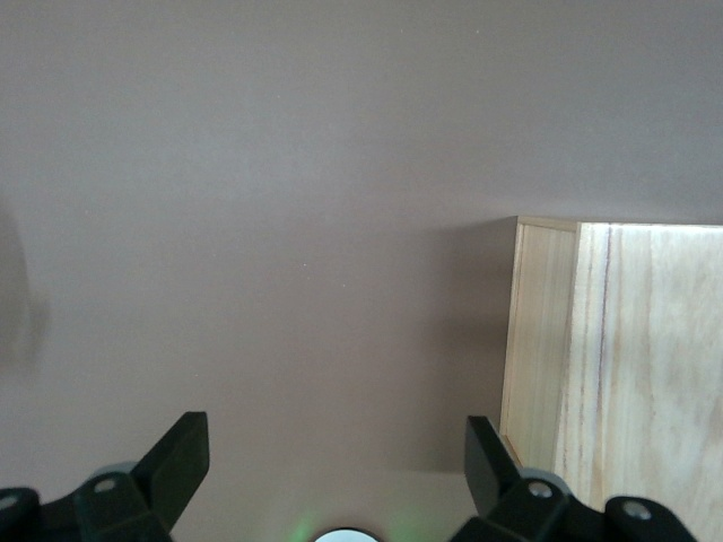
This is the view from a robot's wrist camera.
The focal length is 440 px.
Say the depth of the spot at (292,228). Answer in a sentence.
The camera is separated from the spot at (292,228) by 0.64 m.

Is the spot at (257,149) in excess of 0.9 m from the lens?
No

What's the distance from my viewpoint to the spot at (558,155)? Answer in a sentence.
Along the camera's viewing axis, the spot at (558,155) is 0.61 m out.

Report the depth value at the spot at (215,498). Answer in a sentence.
The image puts the spot at (215,498) at a depth of 0.72 m.

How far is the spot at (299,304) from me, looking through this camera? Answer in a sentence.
From the viewpoint of this photo, the spot at (299,304) is 0.66 m away.

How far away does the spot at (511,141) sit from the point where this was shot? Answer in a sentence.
The distance between the camera and the spot at (511,141) comes out to 0.61 m.

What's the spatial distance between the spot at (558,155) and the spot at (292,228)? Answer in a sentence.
The spot at (558,155) and the spot at (292,228) sit about 0.39 m from each other.

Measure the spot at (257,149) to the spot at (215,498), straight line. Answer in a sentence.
The segment joining the spot at (257,149) and the spot at (215,498) has a length of 0.57 m.

